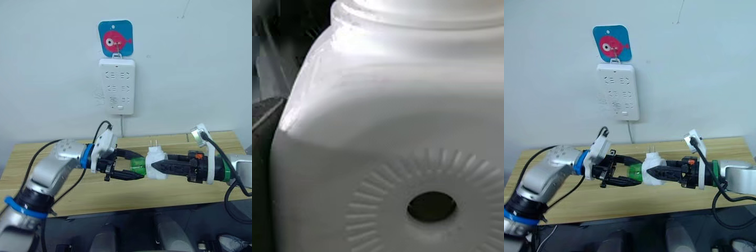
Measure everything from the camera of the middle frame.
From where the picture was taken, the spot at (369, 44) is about 8.1 cm away.
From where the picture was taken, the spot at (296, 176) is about 8.1 cm away.
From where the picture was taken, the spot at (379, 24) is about 7.9 cm away.
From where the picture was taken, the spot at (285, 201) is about 8.3 cm away.
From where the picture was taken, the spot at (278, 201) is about 8.4 cm away.
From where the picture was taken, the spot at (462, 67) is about 7.7 cm away.
